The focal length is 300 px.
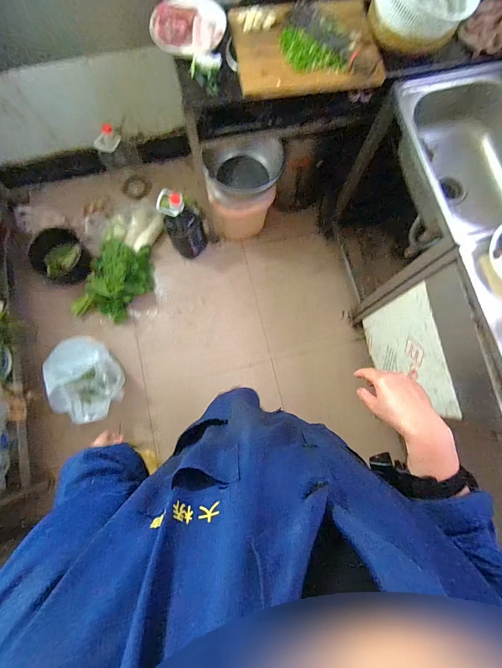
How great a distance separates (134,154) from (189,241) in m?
0.55

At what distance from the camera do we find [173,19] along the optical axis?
2.592 feet

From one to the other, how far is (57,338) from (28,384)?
0.27 m

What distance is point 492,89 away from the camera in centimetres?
89.5

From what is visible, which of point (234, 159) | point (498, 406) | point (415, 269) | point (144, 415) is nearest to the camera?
point (498, 406)

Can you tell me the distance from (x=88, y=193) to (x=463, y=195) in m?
1.71

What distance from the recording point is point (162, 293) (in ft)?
4.97

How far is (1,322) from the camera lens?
1.27m

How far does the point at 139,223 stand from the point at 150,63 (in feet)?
2.36

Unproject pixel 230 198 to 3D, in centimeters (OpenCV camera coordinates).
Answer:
(-9.4, -62.3, 138.5)

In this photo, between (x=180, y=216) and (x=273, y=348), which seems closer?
(x=180, y=216)

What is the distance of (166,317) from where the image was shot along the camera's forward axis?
149.7 centimetres

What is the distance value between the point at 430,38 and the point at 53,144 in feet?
5.25

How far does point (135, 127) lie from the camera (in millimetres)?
1570

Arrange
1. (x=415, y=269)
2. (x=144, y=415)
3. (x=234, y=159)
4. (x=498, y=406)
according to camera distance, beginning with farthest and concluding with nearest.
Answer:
(x=144, y=415) > (x=234, y=159) > (x=415, y=269) > (x=498, y=406)

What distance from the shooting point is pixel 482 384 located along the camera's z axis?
75.7cm

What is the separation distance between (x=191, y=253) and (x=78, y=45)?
38.01 inches

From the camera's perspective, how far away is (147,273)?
58.24 inches

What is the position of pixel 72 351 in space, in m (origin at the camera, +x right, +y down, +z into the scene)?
(-0.813, 0.079, 1.369)

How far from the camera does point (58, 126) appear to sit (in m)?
1.45

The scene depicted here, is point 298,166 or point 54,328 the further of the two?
point 54,328

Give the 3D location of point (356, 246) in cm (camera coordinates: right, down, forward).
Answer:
(52.1, -43.4, 148.4)
